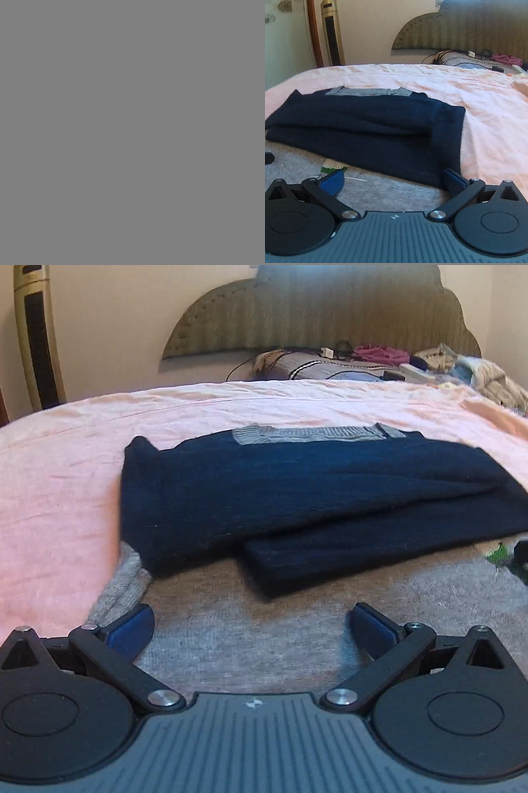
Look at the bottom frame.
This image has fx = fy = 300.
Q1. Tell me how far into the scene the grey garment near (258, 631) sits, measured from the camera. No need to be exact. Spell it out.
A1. Five inches

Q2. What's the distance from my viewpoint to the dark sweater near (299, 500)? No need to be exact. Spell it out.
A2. Seven inches

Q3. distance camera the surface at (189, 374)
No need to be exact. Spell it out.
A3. Forty-three inches

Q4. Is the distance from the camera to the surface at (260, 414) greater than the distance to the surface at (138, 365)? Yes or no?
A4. No

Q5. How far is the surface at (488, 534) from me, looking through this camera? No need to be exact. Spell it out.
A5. Seven inches

